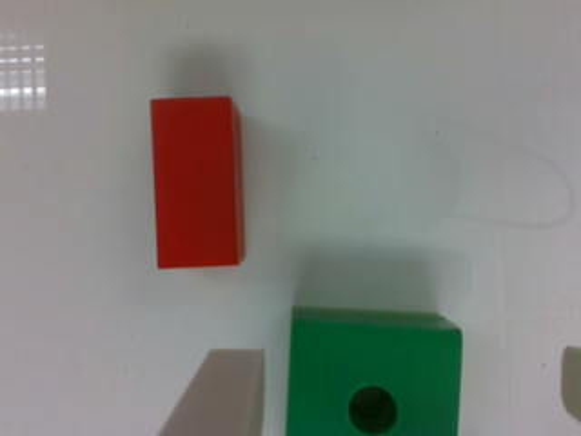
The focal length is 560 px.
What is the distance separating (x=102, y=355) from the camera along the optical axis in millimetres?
225

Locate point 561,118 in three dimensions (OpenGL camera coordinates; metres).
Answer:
(0.107, 0.039, -0.222)

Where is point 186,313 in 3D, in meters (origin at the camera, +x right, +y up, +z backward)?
(-0.043, -0.039, -0.225)

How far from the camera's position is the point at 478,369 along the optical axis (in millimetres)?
225

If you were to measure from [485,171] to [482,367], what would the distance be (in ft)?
0.258

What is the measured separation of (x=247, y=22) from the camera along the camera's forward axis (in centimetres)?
22.1

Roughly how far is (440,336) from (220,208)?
8.9 centimetres

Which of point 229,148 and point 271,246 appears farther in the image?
point 271,246

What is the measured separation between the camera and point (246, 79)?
0.222 metres

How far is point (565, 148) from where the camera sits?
22.2cm

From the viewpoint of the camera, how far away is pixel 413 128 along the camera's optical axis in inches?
8.76

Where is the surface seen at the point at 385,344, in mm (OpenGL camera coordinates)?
(33, -45, -197)

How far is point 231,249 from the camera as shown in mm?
197

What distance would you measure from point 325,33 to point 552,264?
0.129 m

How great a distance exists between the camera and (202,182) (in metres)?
0.195

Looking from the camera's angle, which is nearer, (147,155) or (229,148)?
(229,148)

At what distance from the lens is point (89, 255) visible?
0.224 meters

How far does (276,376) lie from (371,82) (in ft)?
0.406

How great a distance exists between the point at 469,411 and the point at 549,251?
0.071m

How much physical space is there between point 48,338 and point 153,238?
58 mm
